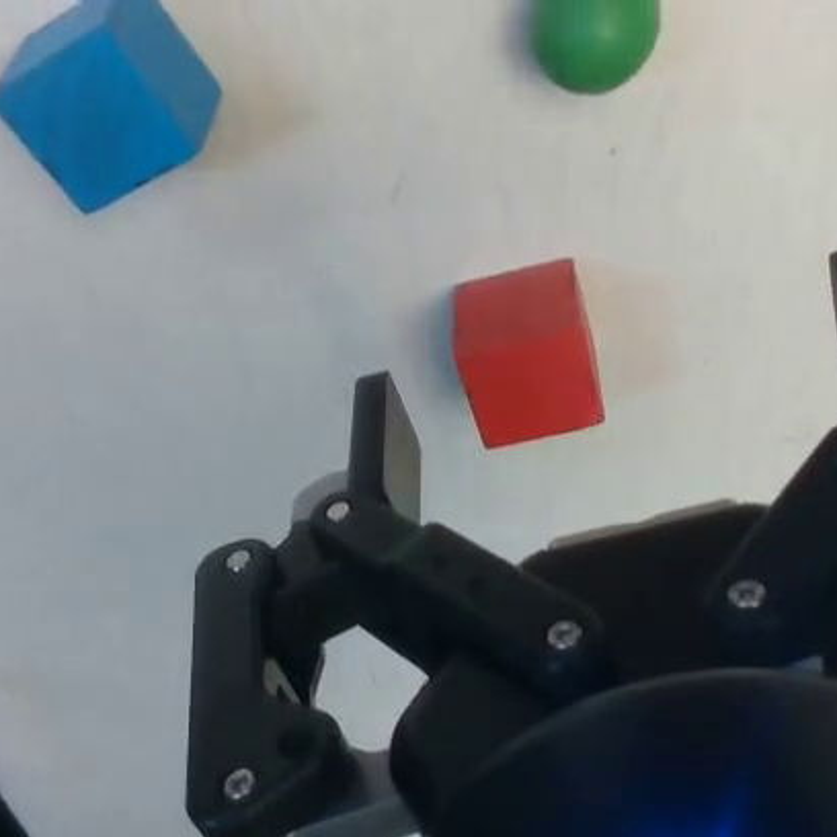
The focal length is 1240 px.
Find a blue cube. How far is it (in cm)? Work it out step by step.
Location: (109, 93)
Opposite edges: (33, 154), (186, 40)
Size in pixels = √((186 - 33)² + (154 - 40)²) = 191 px
Physical size ≈ 6.7 cm
Depth = focal length × physical size / size in pixels = 1240 × 6.7 / 191 = 43.5 cm
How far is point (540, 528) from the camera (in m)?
0.596
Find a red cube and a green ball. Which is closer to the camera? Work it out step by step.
Red cube: pixel (524, 343), depth ≈ 46.5 cm
Green ball: pixel (591, 42), depth ≈ 39.8 cm
Depths: 39.8 < 46.5
Closer: green ball
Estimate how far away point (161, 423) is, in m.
0.554
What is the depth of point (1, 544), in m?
0.605
